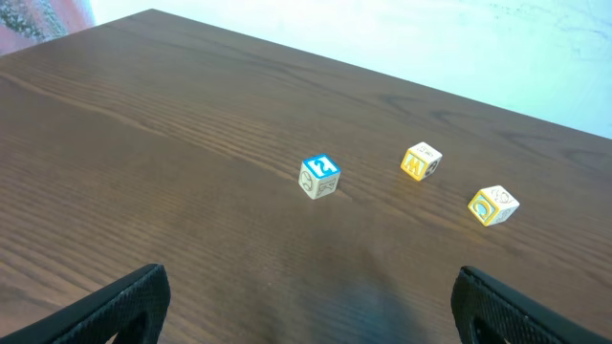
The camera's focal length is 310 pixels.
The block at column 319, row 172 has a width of 4.4 cm.
